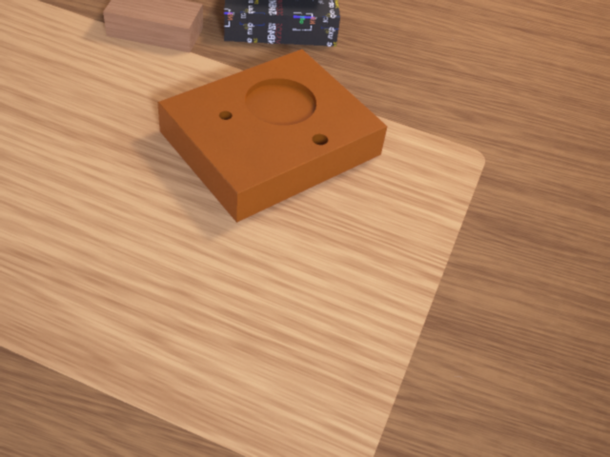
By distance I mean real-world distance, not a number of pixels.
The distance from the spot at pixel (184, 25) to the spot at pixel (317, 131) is 134 millimetres.
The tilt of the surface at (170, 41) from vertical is 0°.
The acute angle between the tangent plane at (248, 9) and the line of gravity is 88°.
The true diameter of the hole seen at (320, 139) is 9 millimetres.
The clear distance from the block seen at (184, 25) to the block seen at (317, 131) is 59 millimetres.
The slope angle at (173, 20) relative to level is 1°.
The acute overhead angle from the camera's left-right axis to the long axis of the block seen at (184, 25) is 12°.
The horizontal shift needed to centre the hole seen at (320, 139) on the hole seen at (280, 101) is 39 millimetres.
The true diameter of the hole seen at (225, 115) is 8 millimetres.
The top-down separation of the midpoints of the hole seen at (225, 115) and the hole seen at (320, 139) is 57 millimetres.
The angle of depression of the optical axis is 49°.
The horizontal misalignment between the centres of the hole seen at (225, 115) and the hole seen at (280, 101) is 36 millimetres.
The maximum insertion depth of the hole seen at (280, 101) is 4 millimetres.
